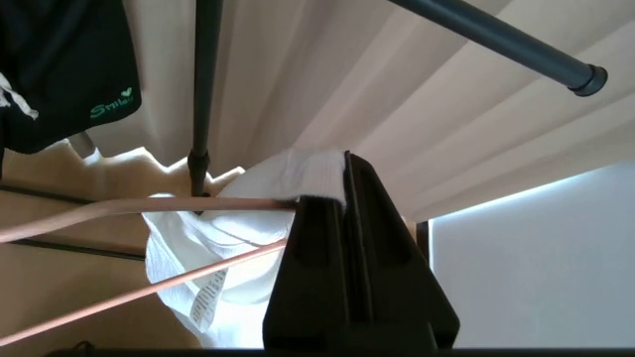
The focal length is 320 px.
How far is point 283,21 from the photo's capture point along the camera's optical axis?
60.9cm

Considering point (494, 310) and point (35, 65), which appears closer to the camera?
point (35, 65)

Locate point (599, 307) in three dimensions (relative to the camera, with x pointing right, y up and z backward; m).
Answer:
(0.728, -0.331, -0.821)

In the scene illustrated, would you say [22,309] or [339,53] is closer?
[339,53]

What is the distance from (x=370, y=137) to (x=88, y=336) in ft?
3.563

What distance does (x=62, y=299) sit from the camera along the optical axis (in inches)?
40.42

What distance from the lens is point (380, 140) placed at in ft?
2.977

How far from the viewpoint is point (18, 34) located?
0.392 meters

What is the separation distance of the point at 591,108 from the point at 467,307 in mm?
827

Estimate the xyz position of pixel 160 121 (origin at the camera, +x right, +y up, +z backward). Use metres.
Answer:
(-0.462, 0.171, -0.943)

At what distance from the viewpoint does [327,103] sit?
2.544 feet

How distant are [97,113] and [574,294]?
4.112 feet

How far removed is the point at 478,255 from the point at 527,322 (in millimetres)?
276

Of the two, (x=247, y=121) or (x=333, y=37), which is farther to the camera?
(x=247, y=121)

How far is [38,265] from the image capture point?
103.5 cm

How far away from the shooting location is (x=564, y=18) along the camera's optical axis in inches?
19.70

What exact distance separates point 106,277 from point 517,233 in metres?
1.405

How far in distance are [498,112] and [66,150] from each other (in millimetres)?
1405

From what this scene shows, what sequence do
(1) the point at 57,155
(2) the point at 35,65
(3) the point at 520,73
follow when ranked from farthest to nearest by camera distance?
(1) the point at 57,155 > (3) the point at 520,73 > (2) the point at 35,65

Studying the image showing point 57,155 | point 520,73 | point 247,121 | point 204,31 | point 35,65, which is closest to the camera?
point 204,31

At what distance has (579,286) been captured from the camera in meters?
0.872

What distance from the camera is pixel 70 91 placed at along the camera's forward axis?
0.520 meters

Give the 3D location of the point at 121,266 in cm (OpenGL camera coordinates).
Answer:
(-68.4, -30.4, -111.4)
